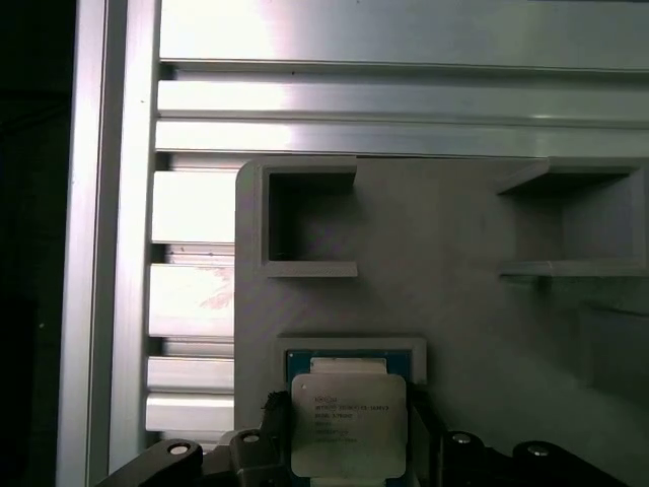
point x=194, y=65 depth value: 18 cm
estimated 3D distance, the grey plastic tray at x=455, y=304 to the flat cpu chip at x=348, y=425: 6 cm
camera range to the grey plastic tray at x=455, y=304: 16 cm
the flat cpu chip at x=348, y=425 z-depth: 14 cm
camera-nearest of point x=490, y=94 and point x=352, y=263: point x=352, y=263
